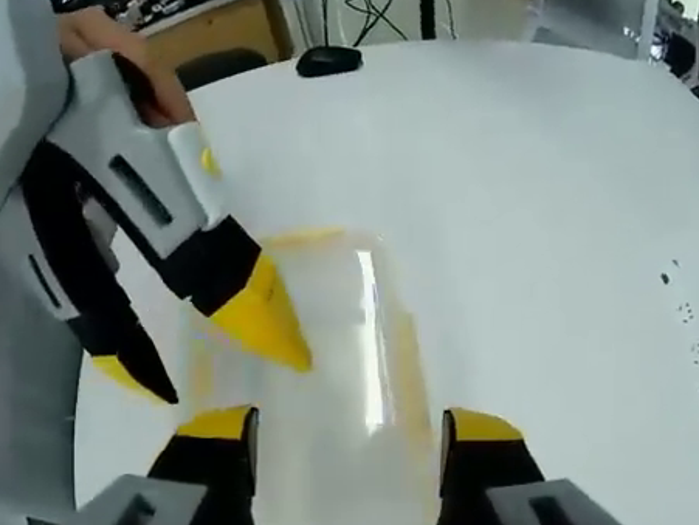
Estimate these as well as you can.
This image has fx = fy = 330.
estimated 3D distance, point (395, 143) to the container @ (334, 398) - 0.25 meters
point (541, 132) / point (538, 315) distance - 0.22 meters
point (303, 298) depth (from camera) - 0.25 meters
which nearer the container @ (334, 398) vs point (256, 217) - the container @ (334, 398)
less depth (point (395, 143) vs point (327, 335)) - point (327, 335)
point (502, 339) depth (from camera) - 0.21 meters
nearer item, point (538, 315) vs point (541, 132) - point (538, 315)
